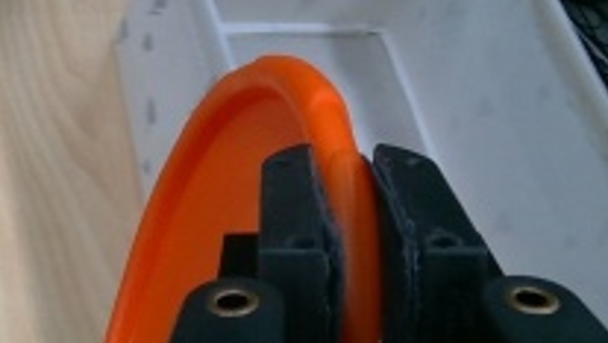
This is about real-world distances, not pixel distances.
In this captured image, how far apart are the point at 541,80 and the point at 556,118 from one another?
0.03 metres

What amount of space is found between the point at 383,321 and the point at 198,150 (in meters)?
0.14

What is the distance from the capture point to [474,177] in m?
0.55

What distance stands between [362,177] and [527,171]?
1.412 feet

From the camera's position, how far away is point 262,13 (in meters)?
0.55

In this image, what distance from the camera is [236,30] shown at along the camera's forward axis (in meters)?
0.56

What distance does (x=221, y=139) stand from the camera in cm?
20.6

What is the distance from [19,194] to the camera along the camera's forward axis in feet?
1.41

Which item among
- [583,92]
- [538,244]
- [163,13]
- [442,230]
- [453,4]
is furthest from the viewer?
[453,4]

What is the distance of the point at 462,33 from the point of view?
0.54 meters

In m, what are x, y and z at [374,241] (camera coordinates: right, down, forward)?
(0.010, 0.010, 0.094)

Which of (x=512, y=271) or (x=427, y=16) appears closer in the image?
(x=512, y=271)

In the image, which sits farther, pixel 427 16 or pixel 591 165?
pixel 427 16

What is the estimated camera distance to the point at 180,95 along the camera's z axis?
0.37 metres

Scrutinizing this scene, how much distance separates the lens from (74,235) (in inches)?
17.12

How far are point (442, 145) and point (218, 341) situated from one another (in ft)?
1.76

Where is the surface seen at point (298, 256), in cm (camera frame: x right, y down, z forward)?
(-0.1, 1.0, 7.7)

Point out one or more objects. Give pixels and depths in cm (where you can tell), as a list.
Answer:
- white bin (553,139): 48.0 cm
- orange plate (239,227)
